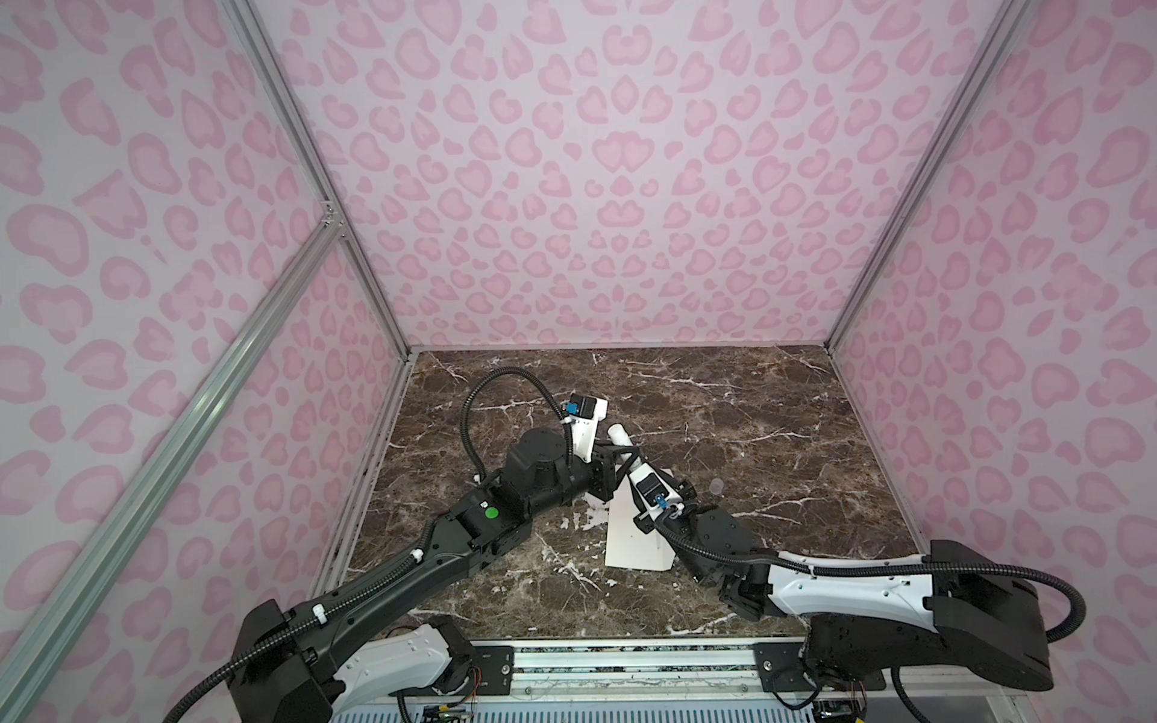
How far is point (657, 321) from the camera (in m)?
1.213
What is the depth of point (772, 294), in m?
1.154
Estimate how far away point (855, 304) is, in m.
1.130
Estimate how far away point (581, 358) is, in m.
1.215
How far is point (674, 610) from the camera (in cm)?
81.1
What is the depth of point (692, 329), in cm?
123.6
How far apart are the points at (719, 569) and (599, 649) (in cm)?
32.4
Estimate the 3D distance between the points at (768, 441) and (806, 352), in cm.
33.2
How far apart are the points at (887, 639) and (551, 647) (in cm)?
51.2
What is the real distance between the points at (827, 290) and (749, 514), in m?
0.610
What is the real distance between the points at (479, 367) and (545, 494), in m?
0.682
